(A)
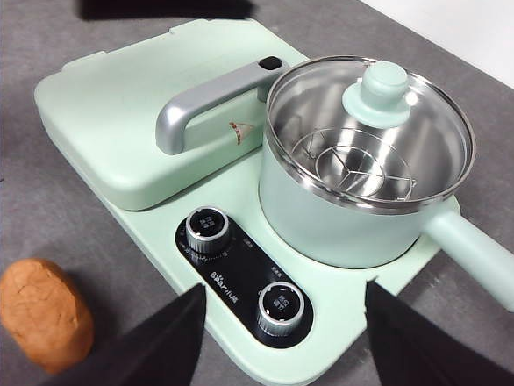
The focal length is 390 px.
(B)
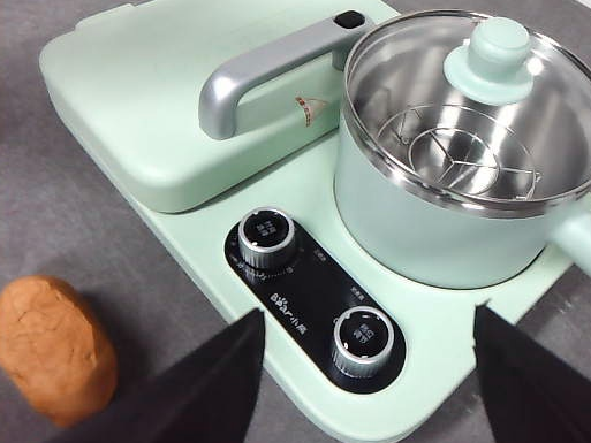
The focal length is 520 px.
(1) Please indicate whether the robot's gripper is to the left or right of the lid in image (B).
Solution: left
